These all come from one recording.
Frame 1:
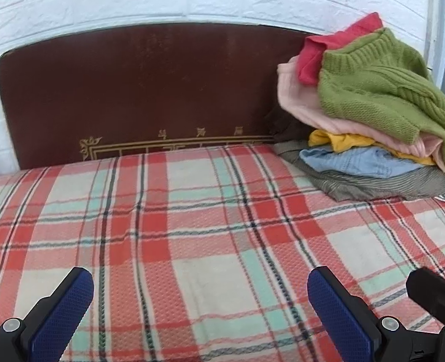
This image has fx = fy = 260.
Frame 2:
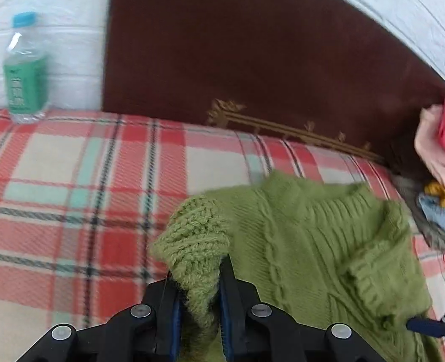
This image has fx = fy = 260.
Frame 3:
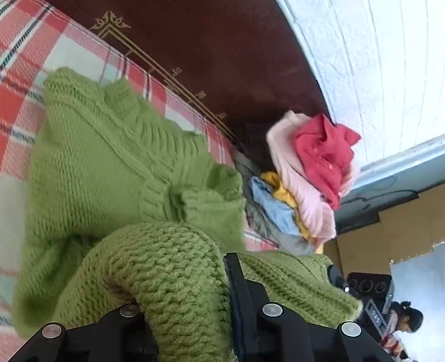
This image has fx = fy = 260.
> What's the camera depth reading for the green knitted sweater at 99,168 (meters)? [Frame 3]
roughly 0.200 m
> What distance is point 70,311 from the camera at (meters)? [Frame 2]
roughly 0.161 m
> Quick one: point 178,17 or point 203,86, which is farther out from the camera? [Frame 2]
point 203,86
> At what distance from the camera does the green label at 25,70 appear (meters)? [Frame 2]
roughly 0.228 m
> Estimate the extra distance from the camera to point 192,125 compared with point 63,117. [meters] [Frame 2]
roughly 0.068 m
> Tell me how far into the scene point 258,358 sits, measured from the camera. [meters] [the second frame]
roughly 0.062 m
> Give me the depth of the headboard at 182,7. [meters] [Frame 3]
roughly 0.317 m
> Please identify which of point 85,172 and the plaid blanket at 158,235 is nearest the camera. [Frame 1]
the plaid blanket at 158,235
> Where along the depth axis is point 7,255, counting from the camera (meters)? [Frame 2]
roughly 0.164 m
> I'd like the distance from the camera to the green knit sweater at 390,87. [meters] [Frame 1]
roughly 0.328 m
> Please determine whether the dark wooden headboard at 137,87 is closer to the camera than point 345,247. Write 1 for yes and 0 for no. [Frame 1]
0
